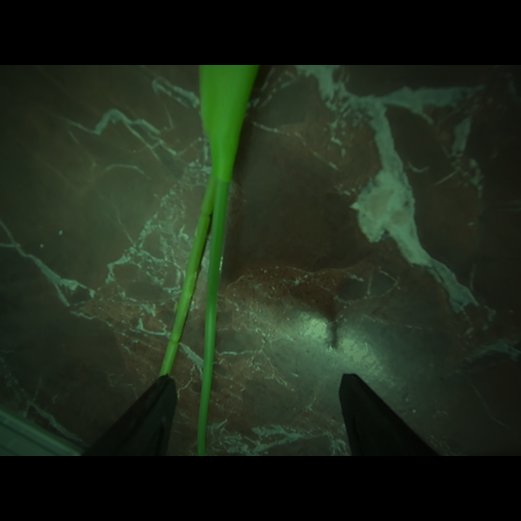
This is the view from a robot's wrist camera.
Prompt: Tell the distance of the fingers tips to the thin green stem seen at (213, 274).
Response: Around 4.9 centimetres, I'd say.

